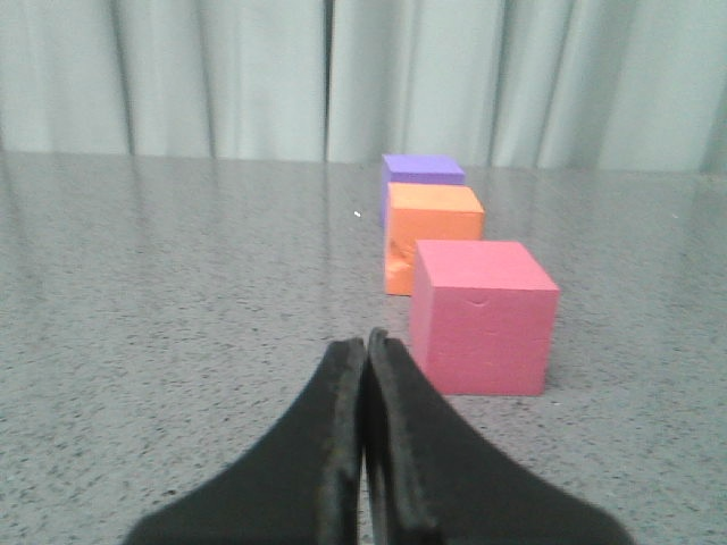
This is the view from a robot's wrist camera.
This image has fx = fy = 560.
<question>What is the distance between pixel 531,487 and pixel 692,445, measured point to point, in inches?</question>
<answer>Approximately 9.2 in.</answer>
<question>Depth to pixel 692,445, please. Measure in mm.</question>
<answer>Approximately 252 mm.</answer>
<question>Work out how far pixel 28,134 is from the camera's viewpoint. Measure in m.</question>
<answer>Approximately 0.690 m.</answer>
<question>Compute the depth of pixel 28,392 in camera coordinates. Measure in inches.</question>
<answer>Approximately 10.5 in.</answer>
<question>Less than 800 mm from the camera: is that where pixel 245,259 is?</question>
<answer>Yes.</answer>
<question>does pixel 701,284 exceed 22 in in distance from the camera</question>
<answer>No.</answer>
